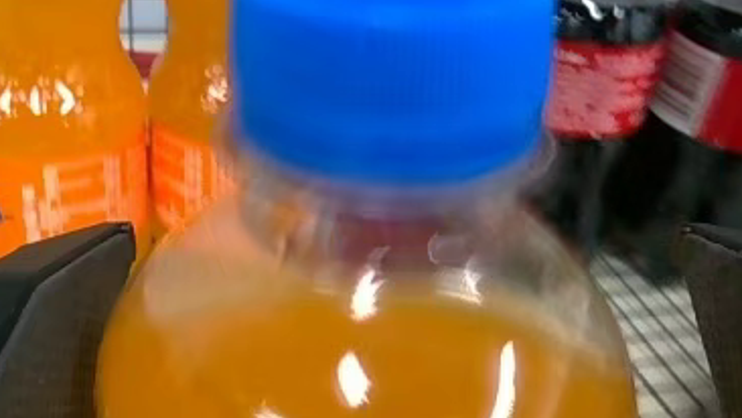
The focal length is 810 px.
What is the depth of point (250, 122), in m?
0.07
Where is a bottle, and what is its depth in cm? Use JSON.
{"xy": [327, 392], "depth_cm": 7.2}
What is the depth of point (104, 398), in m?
0.08
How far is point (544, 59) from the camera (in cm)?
7.1
